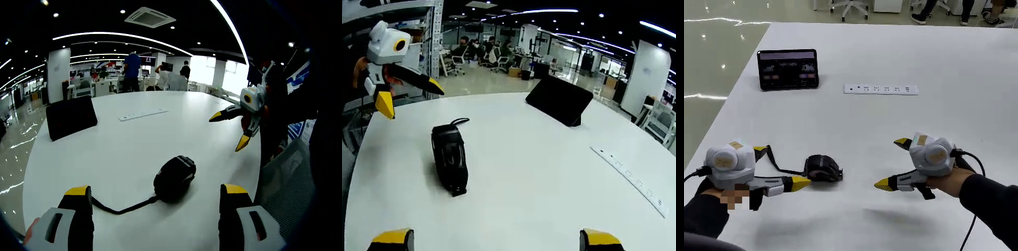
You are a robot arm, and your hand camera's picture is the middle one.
Input: How much further away from here is pixel (390,56) than pixel (517,234) (m)?
Output: roughly 0.046 m
Input: How much further away from here is pixel (445,20) than the tape measure at (449,158) (m)?
Output: roughly 4.778 m
Input: How much further away from here is pixel (491,26) than pixel (576,139) (m)?
Output: roughly 5.148 m
